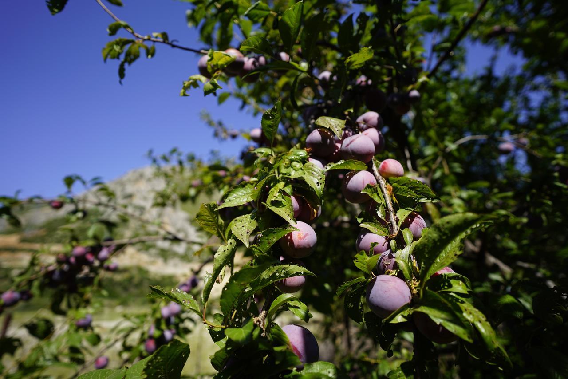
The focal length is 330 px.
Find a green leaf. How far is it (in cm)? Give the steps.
Position in the image: (444, 242)
Endpoints: (420, 267), (474, 213)
Span in pixels = √((474 - 420)² + (267 - 213)²) = 76 px
True span ≈ 5.7 cm
Distance = focal length · true span / span in pixels = 330 · 5.7 / 76 = 24.8 cm
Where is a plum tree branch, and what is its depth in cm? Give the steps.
Position in the image: (387, 200)
Endpoints: (373, 159), (396, 234)
Span in pixels = √((396 - 373)² + (234 - 159)²) = 78 px
True span ≈ 7.5 cm
Distance = focal length · true span / span in pixels = 330 · 7.5 / 78 = 31.7 cm
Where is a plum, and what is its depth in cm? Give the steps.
Position in the image: (387, 295)
Endpoints: (367, 303), (408, 286)
Span in pixels = √((408 - 367)² + (303 - 286)²) = 44 px
True span ≈ 3.6 cm
Distance = focal length · true span / span in pixels = 330 · 3.6 / 44 = 27.0 cm
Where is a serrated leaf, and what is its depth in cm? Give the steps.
Position in the image: (218, 266)
Endpoints: (201, 302), (232, 238)
Span in pixels = √((232 - 201)² + (302 - 238)²) = 71 px
True span ≈ 6.2 cm
Distance = focal length · true span / span in pixels = 330 · 6.2 / 71 = 28.8 cm
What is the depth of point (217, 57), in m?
0.433
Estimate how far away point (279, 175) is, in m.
0.346
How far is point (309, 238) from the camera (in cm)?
32.5
